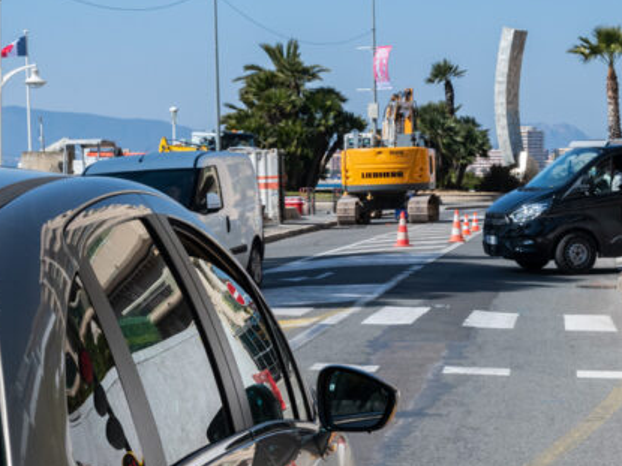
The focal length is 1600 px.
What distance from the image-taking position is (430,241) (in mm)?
38516

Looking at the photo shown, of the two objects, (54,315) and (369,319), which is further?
(369,319)

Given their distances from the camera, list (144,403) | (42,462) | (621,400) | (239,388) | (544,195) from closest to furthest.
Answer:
(42,462), (144,403), (239,388), (621,400), (544,195)

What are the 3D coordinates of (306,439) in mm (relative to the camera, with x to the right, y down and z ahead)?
(-11, 510, 3944)

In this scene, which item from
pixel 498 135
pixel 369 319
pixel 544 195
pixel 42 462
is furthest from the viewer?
pixel 498 135

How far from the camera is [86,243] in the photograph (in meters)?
2.72

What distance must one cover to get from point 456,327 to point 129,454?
52.2 feet

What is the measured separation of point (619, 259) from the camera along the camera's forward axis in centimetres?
3000

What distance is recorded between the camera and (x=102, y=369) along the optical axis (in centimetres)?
257

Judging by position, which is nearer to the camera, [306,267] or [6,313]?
[6,313]

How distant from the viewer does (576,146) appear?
27112 millimetres

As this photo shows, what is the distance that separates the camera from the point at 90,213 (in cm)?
287

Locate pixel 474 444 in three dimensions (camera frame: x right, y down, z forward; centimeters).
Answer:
(107, 138, 1045)

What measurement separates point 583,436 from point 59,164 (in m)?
21.6

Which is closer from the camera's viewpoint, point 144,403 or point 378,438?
point 144,403

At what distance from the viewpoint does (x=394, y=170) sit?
5237 centimetres

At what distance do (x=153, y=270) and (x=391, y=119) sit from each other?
54.3 metres

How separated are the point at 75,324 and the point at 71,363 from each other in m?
0.11

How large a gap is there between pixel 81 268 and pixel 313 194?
7609 centimetres

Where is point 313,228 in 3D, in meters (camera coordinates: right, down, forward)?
(0.10, -0.14, 50.22)

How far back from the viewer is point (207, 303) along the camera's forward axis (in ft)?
11.5

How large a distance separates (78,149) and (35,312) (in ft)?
193

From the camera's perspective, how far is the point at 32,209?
2.64 m
